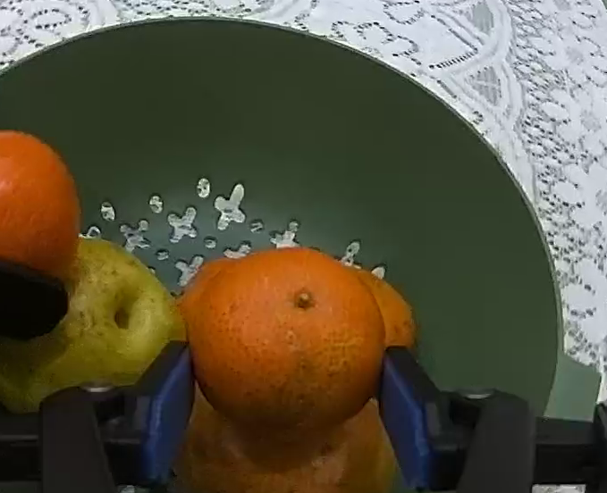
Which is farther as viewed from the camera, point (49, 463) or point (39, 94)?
point (39, 94)

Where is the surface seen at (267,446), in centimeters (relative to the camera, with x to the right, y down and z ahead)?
(-0.8, 4.7, 15.3)

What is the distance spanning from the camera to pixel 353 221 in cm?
27.3

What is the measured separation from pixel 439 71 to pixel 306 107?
154mm

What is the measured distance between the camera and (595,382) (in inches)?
6.92

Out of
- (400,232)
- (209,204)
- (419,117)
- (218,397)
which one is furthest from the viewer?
(209,204)

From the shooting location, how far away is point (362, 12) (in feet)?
1.293

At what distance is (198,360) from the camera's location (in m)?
0.144

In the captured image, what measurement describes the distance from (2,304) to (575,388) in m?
0.149

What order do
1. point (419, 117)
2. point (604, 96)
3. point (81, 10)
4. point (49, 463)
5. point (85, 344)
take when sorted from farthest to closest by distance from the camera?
point (604, 96), point (81, 10), point (419, 117), point (85, 344), point (49, 463)

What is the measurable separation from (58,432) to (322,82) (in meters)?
0.186

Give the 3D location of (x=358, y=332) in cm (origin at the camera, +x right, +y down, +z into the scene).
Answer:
(1.1, 1.8, 14.0)

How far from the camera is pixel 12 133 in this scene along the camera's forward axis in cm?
15.4

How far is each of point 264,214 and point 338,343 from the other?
15.1 centimetres

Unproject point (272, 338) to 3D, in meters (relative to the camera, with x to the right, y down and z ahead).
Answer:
(-0.006, 0.019, 0.136)

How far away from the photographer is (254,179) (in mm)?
278

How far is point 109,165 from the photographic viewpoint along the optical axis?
0.250 metres

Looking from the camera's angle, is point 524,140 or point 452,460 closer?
point 452,460

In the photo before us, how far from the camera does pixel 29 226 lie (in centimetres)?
14.6

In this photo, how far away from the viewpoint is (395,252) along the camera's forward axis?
0.866ft

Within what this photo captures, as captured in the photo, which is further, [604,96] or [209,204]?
[604,96]

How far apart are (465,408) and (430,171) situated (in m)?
0.144
